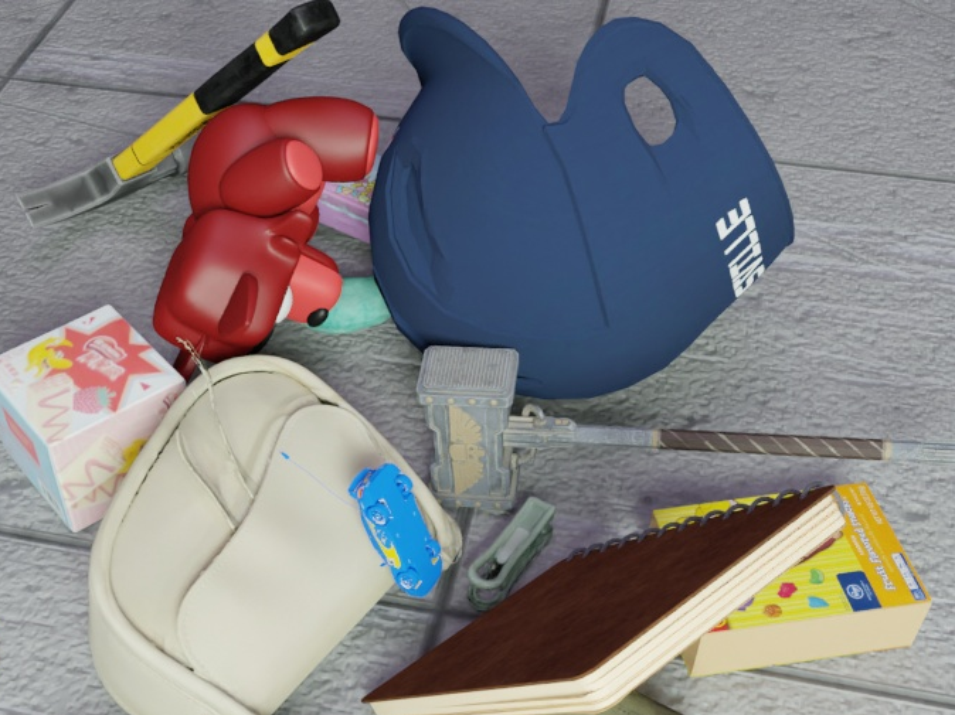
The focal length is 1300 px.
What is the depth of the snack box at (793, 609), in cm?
72.7
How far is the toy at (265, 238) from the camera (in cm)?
83.8
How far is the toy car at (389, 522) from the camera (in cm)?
69.6
